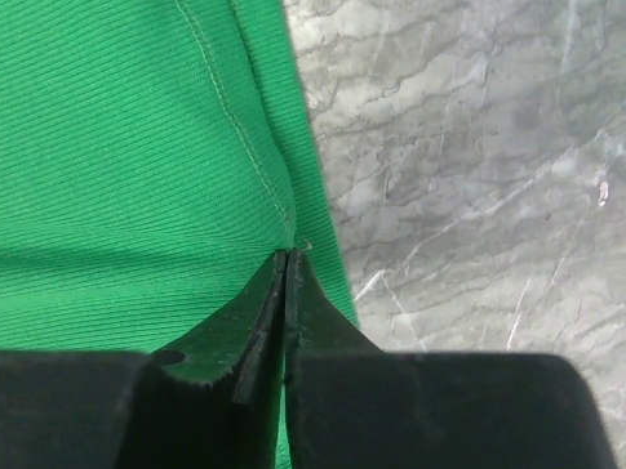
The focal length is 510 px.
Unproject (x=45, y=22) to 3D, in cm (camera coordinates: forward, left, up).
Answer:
(14.3, 7.8, 6.2)

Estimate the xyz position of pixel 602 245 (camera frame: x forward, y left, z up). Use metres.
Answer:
(0.188, -0.107, -0.004)

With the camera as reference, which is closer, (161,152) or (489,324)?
(161,152)

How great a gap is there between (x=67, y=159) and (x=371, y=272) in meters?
0.11

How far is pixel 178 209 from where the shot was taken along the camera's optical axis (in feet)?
0.54

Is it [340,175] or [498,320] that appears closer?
[340,175]

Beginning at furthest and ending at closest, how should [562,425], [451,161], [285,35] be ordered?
[451,161] → [285,35] → [562,425]

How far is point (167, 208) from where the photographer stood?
0.16 m

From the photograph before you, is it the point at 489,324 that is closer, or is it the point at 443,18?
the point at 443,18

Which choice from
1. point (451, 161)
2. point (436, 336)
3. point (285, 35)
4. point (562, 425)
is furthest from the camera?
point (436, 336)

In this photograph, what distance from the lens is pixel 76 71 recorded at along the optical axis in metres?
0.15

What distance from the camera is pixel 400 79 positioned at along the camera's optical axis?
157 millimetres

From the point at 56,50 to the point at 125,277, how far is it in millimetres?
76

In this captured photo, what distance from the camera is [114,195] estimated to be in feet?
0.54

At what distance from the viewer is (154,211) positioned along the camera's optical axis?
165 millimetres

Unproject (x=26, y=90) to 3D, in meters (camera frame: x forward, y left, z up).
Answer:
(0.151, 0.088, 0.044)

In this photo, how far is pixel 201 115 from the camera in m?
0.15

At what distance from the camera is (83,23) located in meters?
0.14

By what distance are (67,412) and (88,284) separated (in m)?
0.16

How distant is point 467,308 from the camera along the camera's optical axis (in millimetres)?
192

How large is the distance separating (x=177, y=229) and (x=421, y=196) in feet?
0.27

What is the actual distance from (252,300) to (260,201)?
63 millimetres

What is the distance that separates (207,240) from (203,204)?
0.01 m
